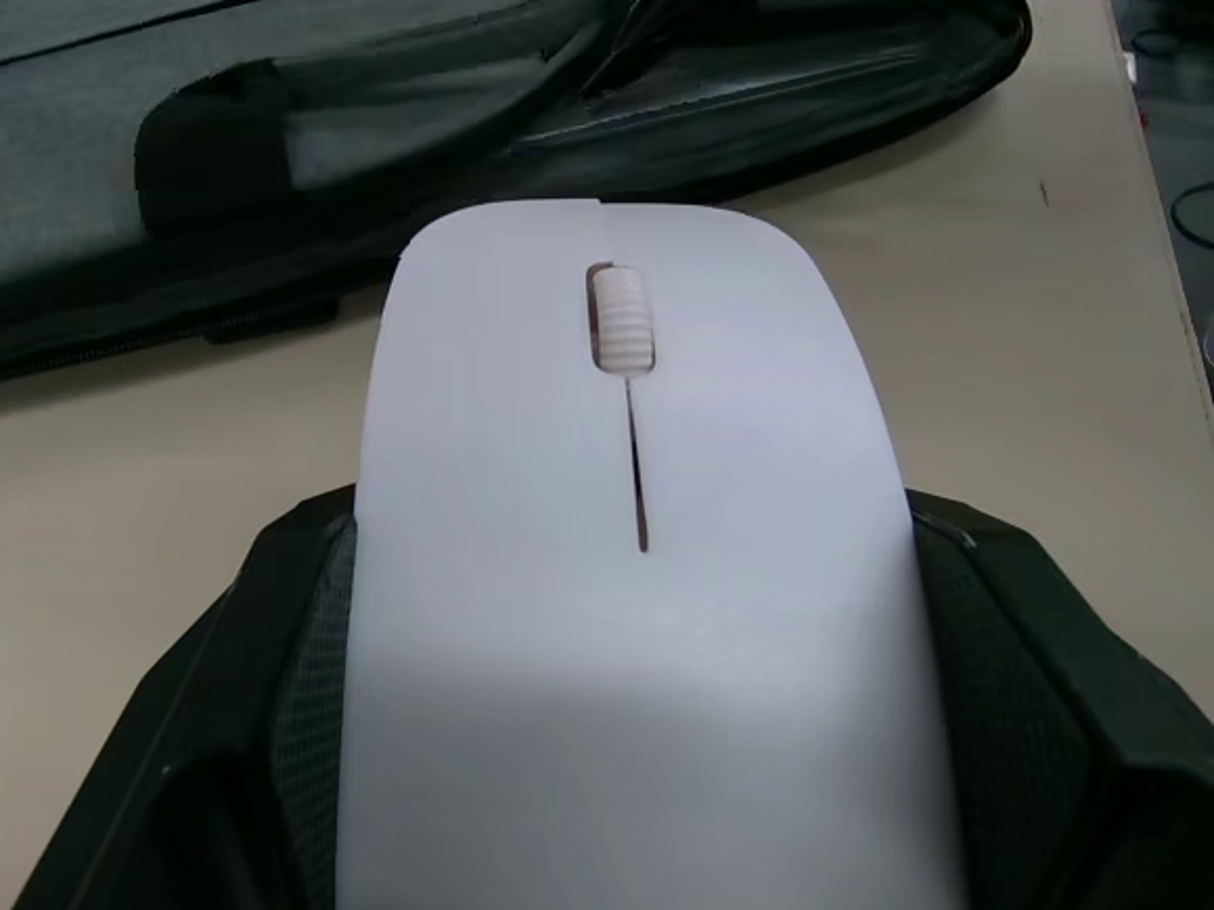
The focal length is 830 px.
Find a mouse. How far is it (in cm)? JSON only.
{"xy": [643, 687], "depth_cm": 6.9}
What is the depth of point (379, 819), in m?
0.066
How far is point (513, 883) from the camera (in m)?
0.063
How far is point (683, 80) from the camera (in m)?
0.222
